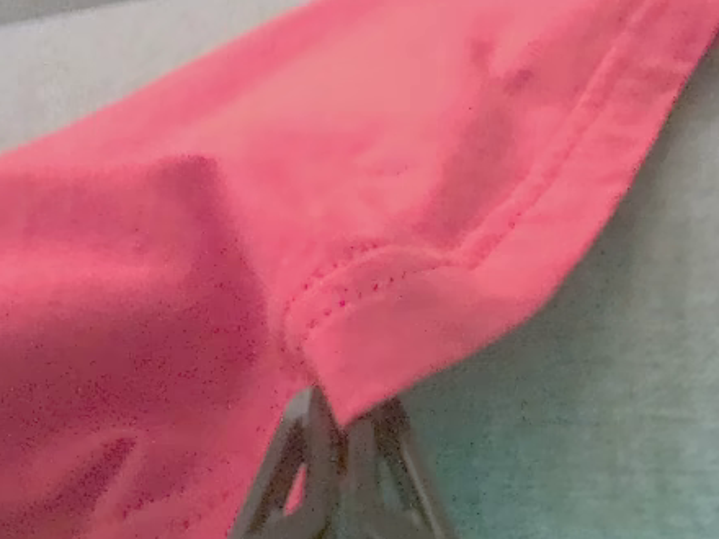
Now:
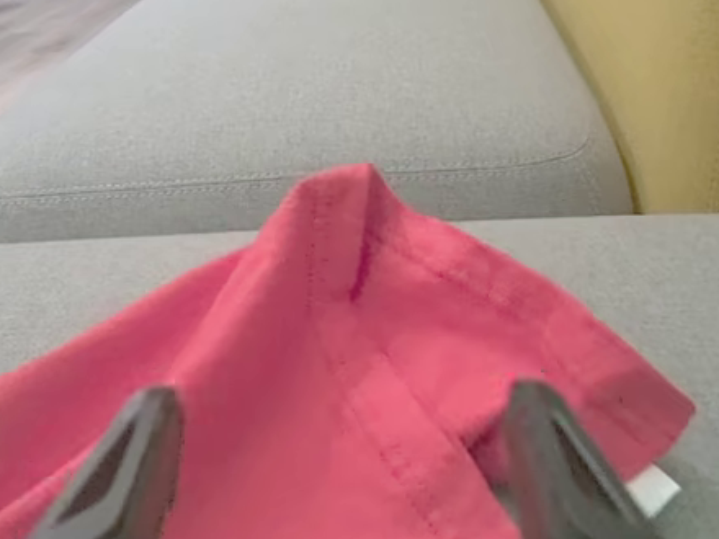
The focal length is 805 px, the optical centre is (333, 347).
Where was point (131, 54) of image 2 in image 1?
out of view
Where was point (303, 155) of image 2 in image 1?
out of view
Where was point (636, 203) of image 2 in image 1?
out of view
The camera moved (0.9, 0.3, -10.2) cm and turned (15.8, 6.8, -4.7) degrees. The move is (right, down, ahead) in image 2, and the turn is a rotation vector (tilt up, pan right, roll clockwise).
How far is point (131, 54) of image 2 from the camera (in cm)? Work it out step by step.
Match in image 1: out of view, so can't triangulate
Depth by eye ≈ 77.3 cm
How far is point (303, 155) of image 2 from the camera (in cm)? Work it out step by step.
Match in image 1: out of view, so can't triangulate
Depth by eye ≈ 58.4 cm
